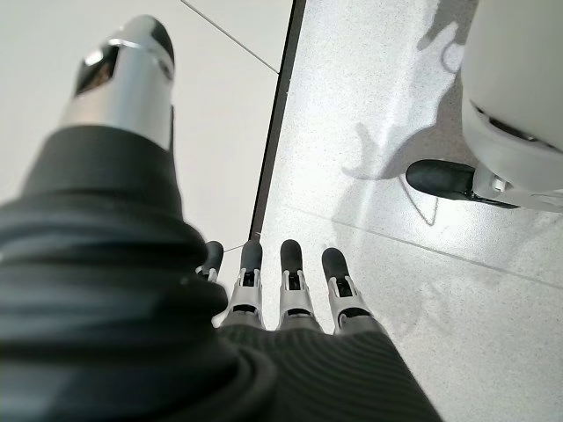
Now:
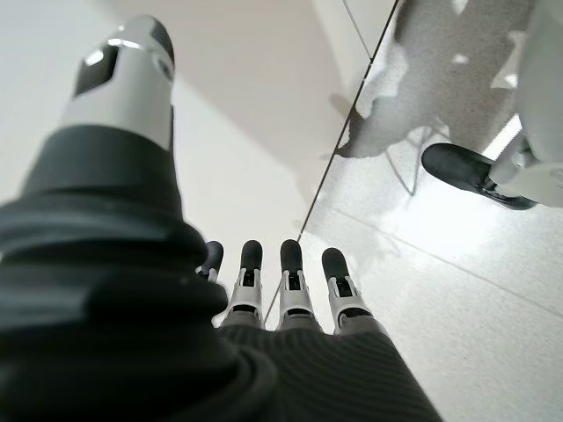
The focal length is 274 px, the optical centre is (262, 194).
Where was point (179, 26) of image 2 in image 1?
[61, 50]
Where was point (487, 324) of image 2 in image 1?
[424, 285]
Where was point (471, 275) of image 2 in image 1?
[401, 242]
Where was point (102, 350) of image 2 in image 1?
on the gripper
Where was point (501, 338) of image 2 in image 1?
[439, 296]
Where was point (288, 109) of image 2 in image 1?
[192, 111]
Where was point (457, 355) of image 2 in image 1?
[407, 321]
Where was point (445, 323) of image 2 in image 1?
[390, 292]
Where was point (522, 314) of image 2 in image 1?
[450, 270]
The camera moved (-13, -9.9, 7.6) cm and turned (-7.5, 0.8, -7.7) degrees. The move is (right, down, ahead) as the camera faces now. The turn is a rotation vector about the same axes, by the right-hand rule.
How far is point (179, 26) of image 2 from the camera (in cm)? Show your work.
In image 1: (61, 50)
Lens distortion: too large to triangulate
Estimated depth: about 18.8 cm
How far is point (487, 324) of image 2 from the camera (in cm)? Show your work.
In image 1: (424, 285)
Lens distortion: too large to triangulate
Estimated depth: about 56.6 cm
